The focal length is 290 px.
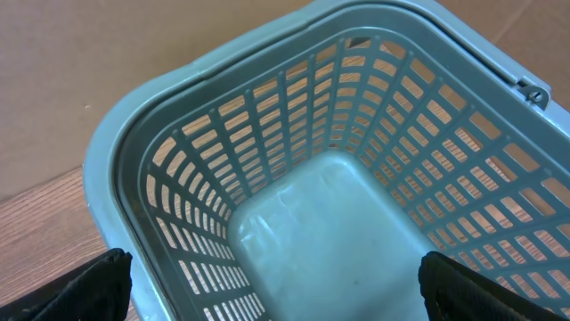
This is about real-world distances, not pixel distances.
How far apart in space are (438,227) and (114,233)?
37.2cm

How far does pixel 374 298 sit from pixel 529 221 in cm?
20.8

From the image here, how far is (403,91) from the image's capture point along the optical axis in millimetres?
298

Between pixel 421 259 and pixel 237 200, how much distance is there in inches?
10.78

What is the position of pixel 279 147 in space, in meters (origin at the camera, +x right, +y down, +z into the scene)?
(-0.004, -0.015, 0.381)

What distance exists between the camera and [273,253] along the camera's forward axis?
0.412m

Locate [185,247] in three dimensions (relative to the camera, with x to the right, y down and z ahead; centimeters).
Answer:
(-9.1, 8.3, 27.1)

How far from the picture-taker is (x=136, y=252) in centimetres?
16.6

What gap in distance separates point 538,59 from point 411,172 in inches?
12.55

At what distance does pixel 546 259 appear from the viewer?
0.267m

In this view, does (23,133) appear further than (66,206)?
No

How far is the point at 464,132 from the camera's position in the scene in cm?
28.5

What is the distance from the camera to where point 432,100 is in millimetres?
279

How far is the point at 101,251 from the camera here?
0.434m

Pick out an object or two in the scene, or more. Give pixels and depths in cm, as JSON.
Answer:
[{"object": "grey basket", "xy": [116, 152], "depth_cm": 18.9}]

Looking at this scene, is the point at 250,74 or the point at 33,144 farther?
the point at 33,144

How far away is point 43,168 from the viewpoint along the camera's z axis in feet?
1.493

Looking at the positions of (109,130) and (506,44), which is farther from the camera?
(506,44)
